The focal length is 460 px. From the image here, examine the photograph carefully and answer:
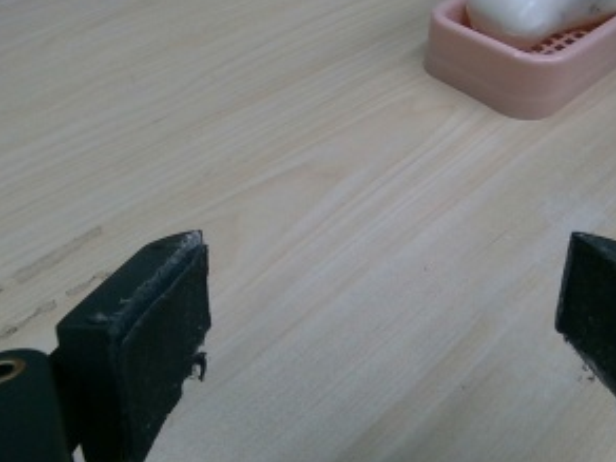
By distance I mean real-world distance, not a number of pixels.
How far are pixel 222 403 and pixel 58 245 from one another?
113 millimetres

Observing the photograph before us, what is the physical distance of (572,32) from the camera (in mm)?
239

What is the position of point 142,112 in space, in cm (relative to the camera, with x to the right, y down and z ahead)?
(-9.6, -6.9, 27.4)

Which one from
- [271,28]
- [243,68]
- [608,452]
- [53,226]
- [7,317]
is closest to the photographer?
[608,452]

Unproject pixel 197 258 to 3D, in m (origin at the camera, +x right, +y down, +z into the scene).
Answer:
(-0.021, 0.005, 0.090)

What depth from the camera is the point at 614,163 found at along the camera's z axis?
21.2cm

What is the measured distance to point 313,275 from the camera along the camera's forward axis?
0.19 metres

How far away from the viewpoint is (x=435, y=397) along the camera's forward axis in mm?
155

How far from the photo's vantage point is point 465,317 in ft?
0.56

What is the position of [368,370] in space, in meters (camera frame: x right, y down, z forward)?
(0.022, 0.050, 0.164)

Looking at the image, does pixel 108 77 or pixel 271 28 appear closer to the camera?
pixel 108 77

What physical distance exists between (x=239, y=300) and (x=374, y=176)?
8.9 cm

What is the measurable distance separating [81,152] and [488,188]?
21.3 centimetres

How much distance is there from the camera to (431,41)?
25.7cm

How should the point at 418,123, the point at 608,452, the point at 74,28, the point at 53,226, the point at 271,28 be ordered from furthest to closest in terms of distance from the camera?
the point at 74,28
the point at 271,28
the point at 418,123
the point at 53,226
the point at 608,452

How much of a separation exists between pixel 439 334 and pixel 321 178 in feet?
0.32

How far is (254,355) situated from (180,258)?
9.7cm

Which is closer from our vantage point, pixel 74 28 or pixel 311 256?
pixel 311 256

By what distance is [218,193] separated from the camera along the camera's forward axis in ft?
0.74

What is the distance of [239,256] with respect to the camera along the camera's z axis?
0.662 ft

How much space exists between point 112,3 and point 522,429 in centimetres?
39.7

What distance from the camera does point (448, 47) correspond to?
248 mm

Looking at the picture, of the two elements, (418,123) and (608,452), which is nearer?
(608,452)
